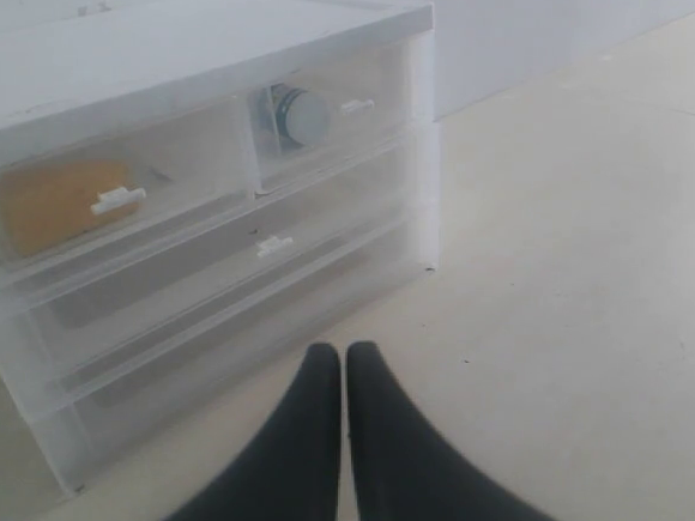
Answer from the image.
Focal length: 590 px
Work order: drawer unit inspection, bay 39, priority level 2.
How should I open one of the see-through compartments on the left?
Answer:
pull gently on its small handle
Camera distance of the point at [55, 204] (m)?
Answer:
The depth at the point at [55, 204] is 0.316 m.
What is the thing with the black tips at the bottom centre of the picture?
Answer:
the robot's gripper fingers
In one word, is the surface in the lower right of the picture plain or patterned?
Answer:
plain
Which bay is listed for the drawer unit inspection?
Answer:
bay 39
Depth estimate for the surface at [100, 74], please. Report lengths in m.
Answer:
The surface at [100, 74] is at a depth of 0.339 m.
